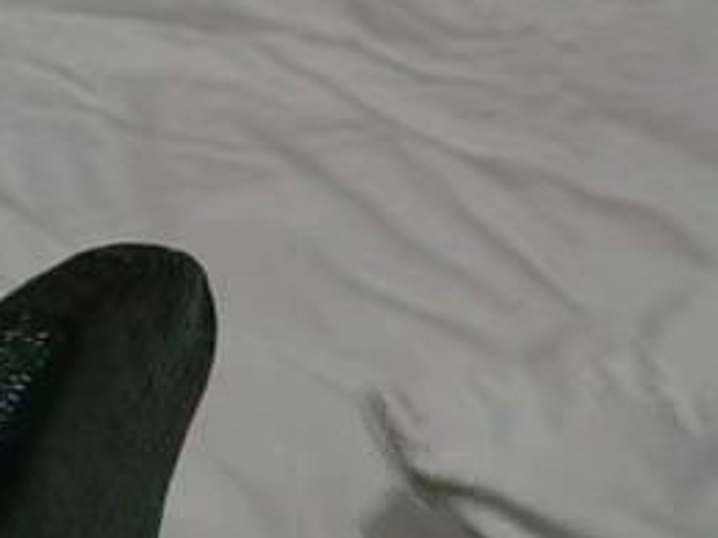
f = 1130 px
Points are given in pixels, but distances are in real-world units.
Question: Find the distance between pixel (159, 309) and pixel (128, 76).
Answer: 0.674 meters

Question: What's the z-distance of pixel (619, 453) from the camera?
Answer: 0.390 meters

Question: Need depth of pixel (159, 309) from the camera.
Answer: 0.096 meters

Question: distance camera pixel (225, 23)
Answer: 0.770 meters

